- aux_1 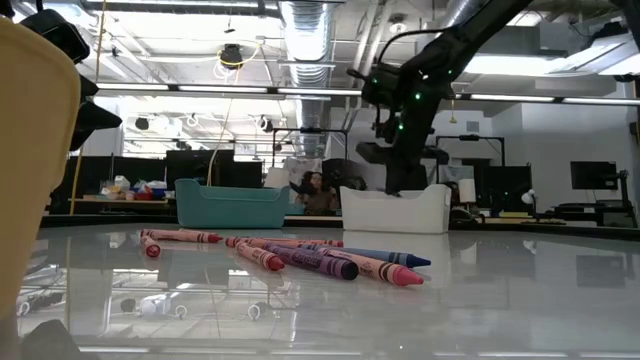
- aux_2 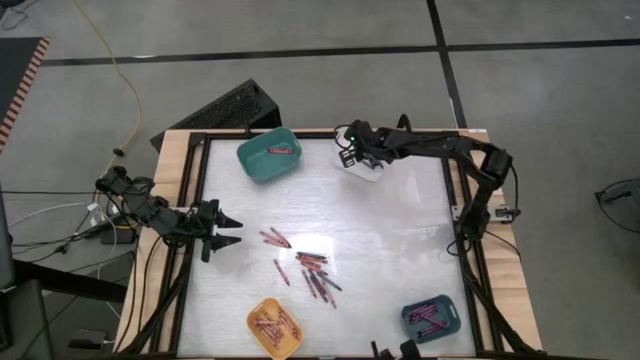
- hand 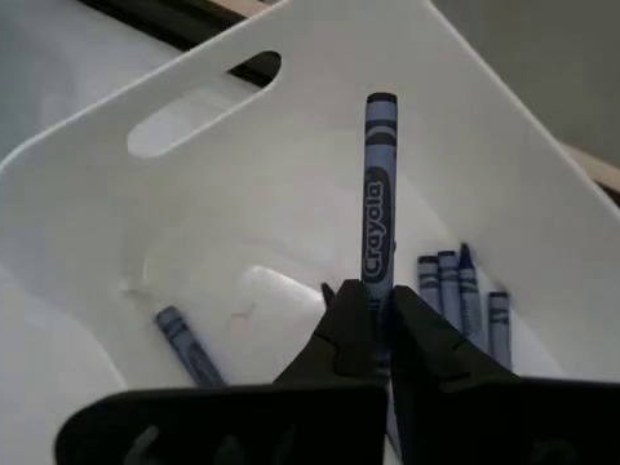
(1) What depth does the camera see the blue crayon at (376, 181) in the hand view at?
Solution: Approx. 98 millimeters.
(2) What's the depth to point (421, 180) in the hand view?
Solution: Approx. 197 millimeters.
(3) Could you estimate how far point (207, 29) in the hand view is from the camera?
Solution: Approx. 218 millimeters.
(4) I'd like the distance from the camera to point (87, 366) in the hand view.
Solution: Approx. 196 millimeters.
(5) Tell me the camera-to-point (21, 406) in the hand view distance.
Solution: Approx. 192 millimeters.
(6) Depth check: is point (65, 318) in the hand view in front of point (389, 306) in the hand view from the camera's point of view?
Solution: No.
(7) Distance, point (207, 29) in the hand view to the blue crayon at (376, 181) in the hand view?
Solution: Approx. 166 millimeters.
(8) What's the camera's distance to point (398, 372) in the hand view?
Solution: Approx. 83 millimeters.
